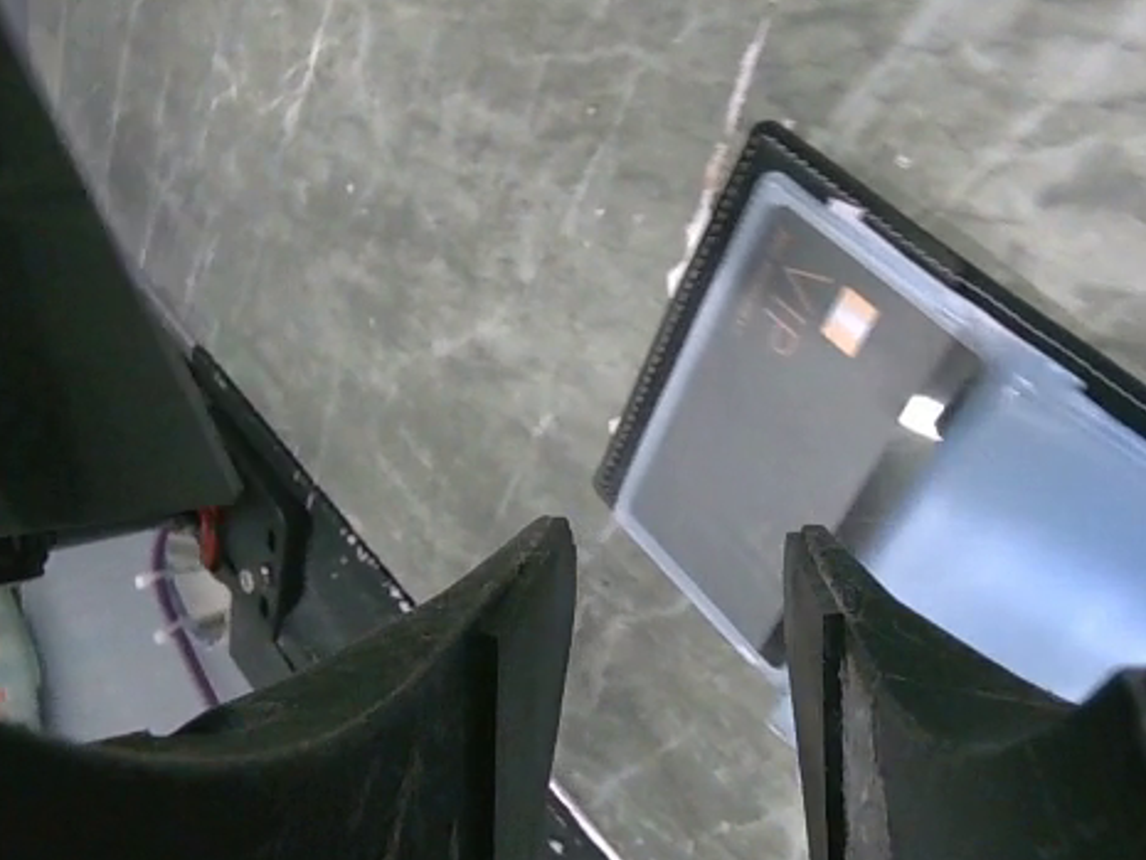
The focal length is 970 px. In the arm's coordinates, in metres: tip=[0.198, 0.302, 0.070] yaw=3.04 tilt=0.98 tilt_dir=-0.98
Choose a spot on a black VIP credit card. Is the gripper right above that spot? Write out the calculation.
Black VIP credit card: pixel (799, 378)
Going straight down, the gripper lands at: (887, 470)
Gap right in the image ~ -0.024 m
Gap up in the image ~ 0.016 m
Image right, in the arm's axes = (cos(yaw), sin(yaw)) = (cos(3.04), sin(3.04)) = (-0.995, 0.101)
Image up, in the arm's axes = (-sin(yaw), cos(yaw)) = (-0.101, -0.995)
Move = gap right * image right + gap up * image up = -0.024 * (-0.995, 0.101) + 0.016 * (-0.101, -0.995) = (0.022, -0.018) m
Target = tip + move = (0.198, 0.302) + (0.022, -0.018) = (0.220, 0.284) m
Distance to move = sqrt(0.022**2 + (-0.018)**2) = 0.028 m
Lined up (within 0.02 m)? 0.028 >= 0.02, so no
